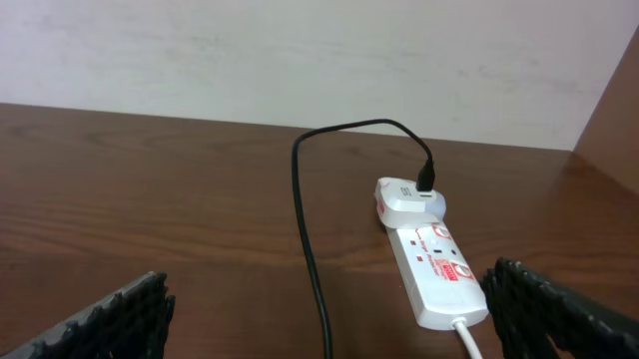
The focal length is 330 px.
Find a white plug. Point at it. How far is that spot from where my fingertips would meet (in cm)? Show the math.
Where the fingertips would meet: pixel (315, 296), depth ≈ 9.5 cm
White plug: pixel (446, 297), depth ≈ 26.9 cm
Forward = object depth − fingertip depth = 26.9 − 9.5 = 17.4 cm
Right of the fingertips ≈ 10.9 cm
Down from the fingertips ≈ 6.5 cm
Total distance = √(forward² + right² + down²) = √(17.4² + 10.9² + 6.5²) = 21.5 cm
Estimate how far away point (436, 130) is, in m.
0.634
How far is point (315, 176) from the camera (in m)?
0.463
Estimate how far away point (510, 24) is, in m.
0.536
